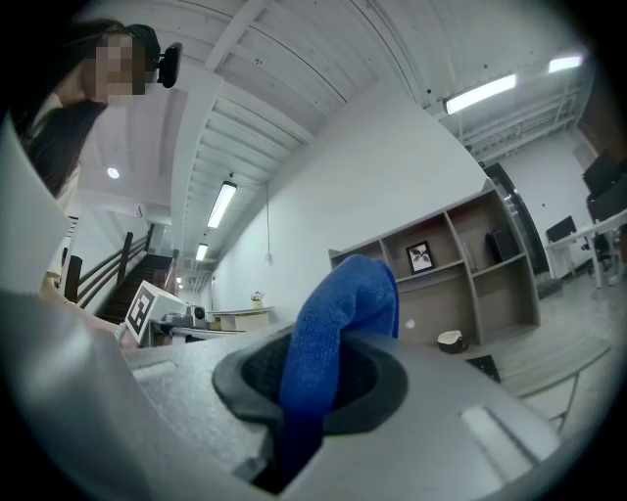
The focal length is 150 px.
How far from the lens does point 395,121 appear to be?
0.821 m

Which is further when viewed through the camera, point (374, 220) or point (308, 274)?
point (308, 274)

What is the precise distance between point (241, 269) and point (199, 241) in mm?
2125

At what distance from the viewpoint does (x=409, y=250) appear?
670mm

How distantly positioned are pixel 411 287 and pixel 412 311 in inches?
4.92

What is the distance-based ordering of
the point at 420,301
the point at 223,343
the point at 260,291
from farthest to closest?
1. the point at 260,291
2. the point at 420,301
3. the point at 223,343

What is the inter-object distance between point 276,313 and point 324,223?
3.481ft

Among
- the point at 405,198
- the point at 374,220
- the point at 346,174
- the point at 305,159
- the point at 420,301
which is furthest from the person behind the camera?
the point at 305,159

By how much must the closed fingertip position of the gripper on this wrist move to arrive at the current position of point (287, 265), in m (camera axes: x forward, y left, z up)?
(1.355, 0.266, -0.101)

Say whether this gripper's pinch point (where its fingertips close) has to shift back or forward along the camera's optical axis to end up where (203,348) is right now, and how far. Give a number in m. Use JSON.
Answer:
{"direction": "back", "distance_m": 0.057}

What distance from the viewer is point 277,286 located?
1.532 m

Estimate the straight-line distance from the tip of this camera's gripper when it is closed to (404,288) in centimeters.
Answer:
73.0

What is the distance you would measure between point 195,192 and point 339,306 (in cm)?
294.2

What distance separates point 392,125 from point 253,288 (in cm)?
233.9

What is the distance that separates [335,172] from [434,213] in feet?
2.991

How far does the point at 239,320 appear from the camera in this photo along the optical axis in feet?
3.410

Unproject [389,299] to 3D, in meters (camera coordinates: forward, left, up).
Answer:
(0.105, -0.058, -0.039)

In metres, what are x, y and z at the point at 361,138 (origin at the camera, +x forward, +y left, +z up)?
(1.031, -0.387, 0.939)

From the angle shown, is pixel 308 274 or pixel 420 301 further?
pixel 308 274

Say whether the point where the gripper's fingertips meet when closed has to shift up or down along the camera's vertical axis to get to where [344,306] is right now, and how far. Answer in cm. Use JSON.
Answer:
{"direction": "up", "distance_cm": 1.8}

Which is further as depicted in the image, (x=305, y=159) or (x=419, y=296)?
(x=305, y=159)

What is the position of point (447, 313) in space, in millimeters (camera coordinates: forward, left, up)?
(509, -606, -290)

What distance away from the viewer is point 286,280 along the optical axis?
1439 millimetres

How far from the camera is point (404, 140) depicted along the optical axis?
0.773 m

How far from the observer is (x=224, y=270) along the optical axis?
3.150 metres

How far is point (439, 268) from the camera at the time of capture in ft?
1.565

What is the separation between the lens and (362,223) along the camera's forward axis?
944mm
